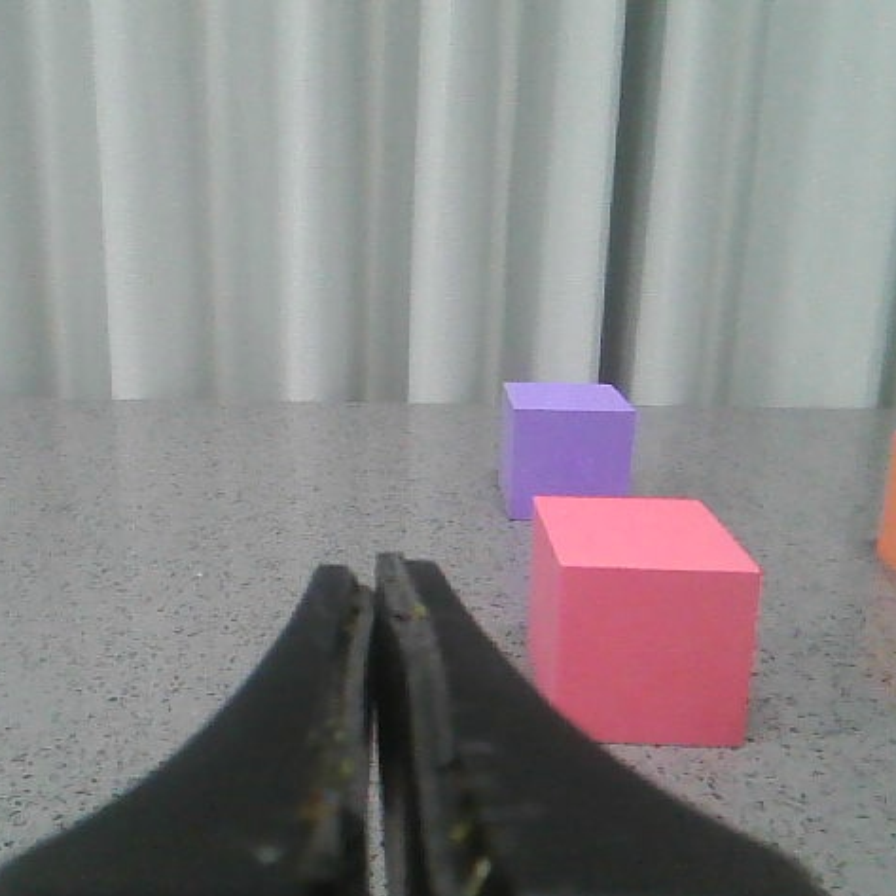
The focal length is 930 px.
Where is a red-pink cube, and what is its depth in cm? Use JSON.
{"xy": [645, 591], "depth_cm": 27.8}
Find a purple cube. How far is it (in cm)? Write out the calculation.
Location: (569, 434)
Endpoints: (501, 450), (631, 450)
Size in pixels = 631 − 501 = 130 px
Real size ≈ 6.5 cm
Distance from the camera = focal length × real size / size in pixels = 930 × 6.5 / 130 = 46.5 cm
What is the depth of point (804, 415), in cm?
67.9
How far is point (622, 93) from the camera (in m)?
0.681
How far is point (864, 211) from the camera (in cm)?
67.5
